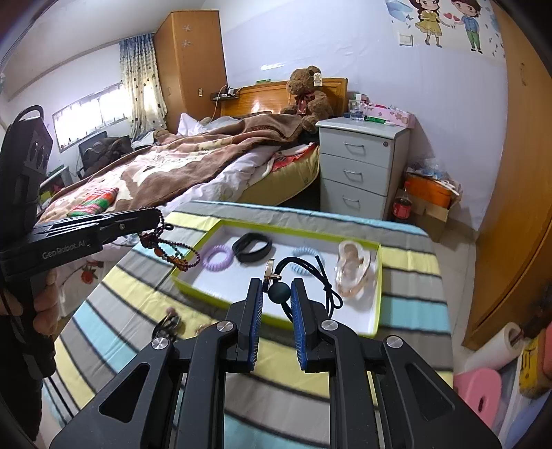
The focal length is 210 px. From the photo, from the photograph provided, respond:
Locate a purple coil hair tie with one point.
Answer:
(218, 257)

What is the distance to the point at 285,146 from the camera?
42.10 inches

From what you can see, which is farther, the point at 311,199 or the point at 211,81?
the point at 211,81

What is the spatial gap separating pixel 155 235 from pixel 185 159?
3.613 feet

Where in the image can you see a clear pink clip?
(354, 273)

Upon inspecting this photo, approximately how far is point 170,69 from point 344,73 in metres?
1.859

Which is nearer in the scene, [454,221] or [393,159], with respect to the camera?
[393,159]

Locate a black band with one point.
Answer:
(252, 246)

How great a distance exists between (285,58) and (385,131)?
1176 millimetres

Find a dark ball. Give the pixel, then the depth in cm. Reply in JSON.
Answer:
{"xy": [279, 291], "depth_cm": 11.5}

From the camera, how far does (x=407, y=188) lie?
97.1cm

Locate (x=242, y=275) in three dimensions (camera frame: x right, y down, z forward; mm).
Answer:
(-49, 65, 311)

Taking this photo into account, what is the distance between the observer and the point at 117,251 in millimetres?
523

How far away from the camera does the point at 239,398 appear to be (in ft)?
0.559

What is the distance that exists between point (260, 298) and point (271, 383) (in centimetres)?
14.8

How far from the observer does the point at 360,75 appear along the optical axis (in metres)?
1.020

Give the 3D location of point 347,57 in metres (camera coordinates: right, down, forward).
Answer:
(0.489, -1.167, 1.000)

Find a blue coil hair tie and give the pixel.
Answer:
[304, 250]

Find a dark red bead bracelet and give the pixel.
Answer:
(173, 252)

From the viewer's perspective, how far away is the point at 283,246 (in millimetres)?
353

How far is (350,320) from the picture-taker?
0.234 meters

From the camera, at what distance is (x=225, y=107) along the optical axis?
77.36 inches

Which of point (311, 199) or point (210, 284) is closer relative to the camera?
point (210, 284)
